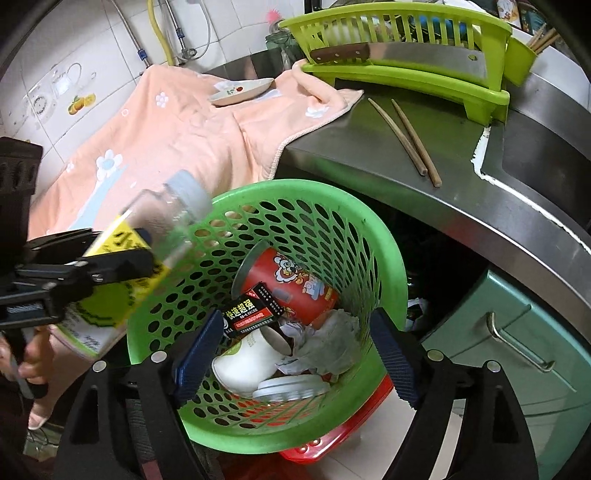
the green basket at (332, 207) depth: 0.227m
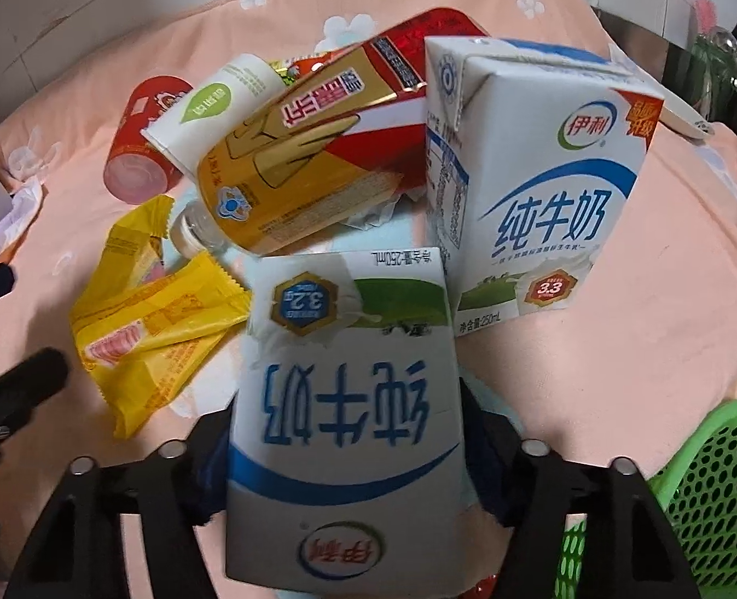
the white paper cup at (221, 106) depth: 0.156m
